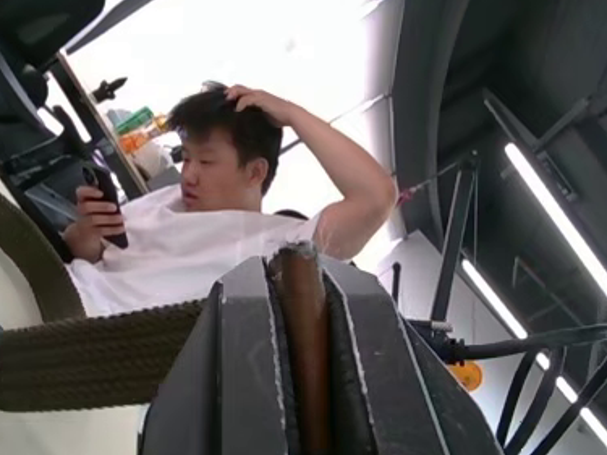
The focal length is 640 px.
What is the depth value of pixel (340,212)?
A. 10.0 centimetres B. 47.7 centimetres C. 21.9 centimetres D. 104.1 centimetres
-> D
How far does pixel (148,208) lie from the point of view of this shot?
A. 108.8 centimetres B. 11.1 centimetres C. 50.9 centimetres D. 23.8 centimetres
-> A
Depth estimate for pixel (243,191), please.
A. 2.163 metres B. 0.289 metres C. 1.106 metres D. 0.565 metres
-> C
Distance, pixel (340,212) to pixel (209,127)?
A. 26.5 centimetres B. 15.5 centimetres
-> A
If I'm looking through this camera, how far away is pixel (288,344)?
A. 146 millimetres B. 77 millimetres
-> B
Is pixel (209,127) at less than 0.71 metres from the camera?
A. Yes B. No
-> B
